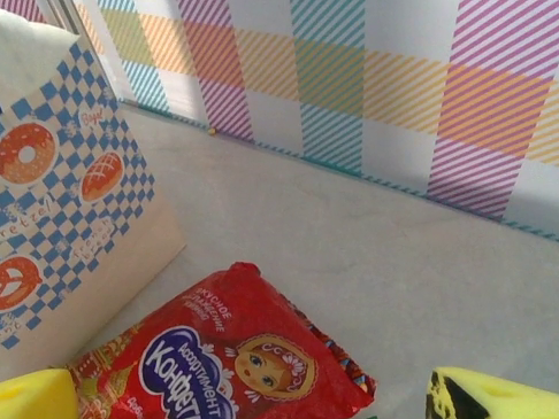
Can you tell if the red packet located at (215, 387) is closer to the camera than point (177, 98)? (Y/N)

Y

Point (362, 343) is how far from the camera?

44.0 centimeters

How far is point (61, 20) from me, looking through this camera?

71.5 centimeters

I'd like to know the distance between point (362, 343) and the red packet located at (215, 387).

17.0 centimeters

